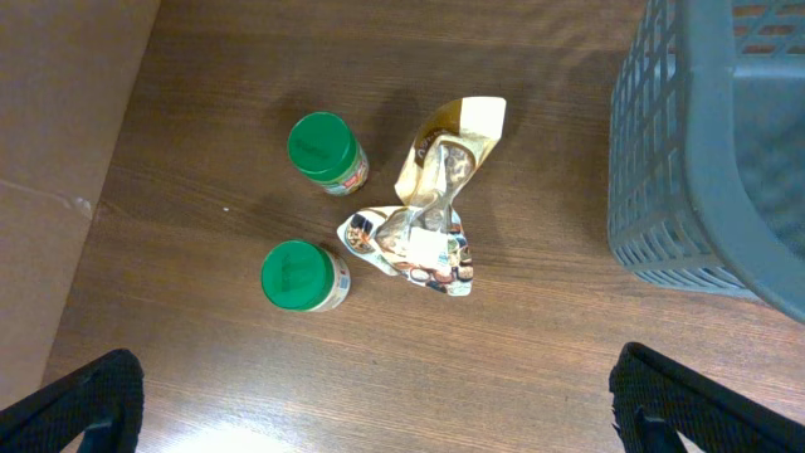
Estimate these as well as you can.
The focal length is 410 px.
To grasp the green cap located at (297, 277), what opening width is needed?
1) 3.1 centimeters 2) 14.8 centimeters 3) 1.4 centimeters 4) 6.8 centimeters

4

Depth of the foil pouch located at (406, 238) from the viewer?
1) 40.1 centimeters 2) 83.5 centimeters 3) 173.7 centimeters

1

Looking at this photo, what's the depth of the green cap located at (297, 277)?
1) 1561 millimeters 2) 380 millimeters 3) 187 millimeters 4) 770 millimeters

2

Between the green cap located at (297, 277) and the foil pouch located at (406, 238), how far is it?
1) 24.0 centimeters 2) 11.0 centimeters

2

